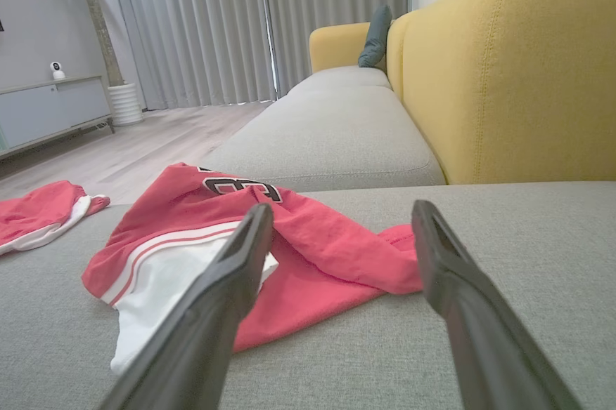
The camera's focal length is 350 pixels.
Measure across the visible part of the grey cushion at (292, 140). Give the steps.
Actual size ≈ 49.9 cm
Endpoints: (221, 144), (421, 134)
Size in the image = √((421 − 221)² + (144 − 134)²) = 200 px
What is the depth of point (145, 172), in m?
1.90
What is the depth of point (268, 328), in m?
0.24
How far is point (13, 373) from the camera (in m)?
0.24
